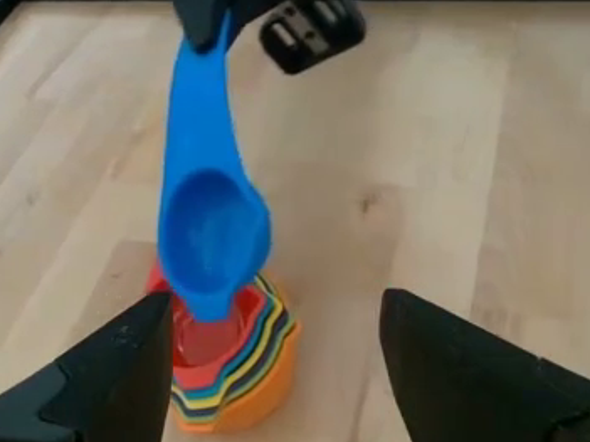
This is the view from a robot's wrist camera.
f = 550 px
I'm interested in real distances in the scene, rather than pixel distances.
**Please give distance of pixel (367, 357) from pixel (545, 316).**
3.8 in.

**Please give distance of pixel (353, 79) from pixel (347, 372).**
9.5 in.

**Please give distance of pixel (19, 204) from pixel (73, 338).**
5.7 in.

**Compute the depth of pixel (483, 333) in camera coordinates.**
3.5 in.

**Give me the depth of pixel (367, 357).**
12.2 in.

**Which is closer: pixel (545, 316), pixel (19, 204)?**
Pixel (545, 316).

